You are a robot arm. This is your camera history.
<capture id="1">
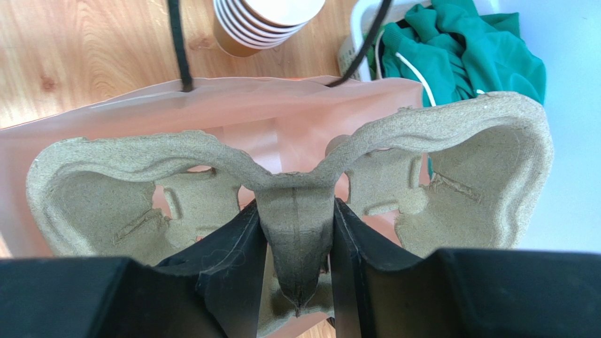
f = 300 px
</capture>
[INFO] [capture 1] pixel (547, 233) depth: 0.469 m.
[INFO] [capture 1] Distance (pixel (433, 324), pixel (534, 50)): 0.528 m.
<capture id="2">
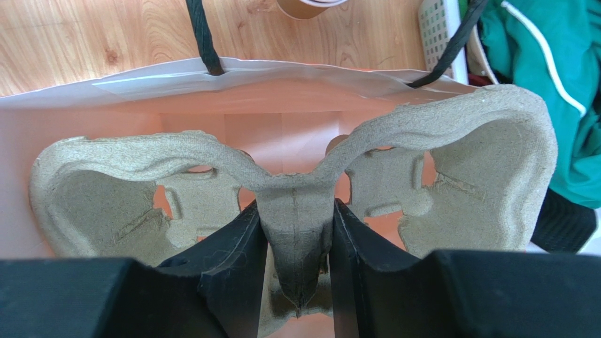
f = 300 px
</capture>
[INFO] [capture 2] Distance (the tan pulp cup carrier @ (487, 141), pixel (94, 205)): 0.171 m.
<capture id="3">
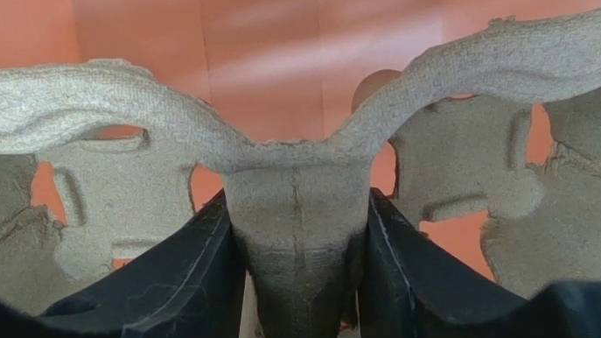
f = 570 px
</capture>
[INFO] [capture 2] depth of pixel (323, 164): 0.102 m.
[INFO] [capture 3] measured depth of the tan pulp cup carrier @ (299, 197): 0.106 m.
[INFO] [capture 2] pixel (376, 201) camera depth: 0.160 m.
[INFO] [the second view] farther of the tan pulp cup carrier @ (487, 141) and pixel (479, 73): Pixel (479, 73).
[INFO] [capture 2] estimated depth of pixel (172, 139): 0.100 m.
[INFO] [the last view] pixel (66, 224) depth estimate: 0.155 m.
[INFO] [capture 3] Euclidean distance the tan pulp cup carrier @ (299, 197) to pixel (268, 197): 0.006 m.
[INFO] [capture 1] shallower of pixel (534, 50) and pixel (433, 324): Pixel (433, 324).
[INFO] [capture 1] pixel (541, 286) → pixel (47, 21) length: 0.438 m.
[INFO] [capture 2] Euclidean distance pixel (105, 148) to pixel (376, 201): 0.125 m.
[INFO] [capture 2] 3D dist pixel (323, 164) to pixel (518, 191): 0.087 m.
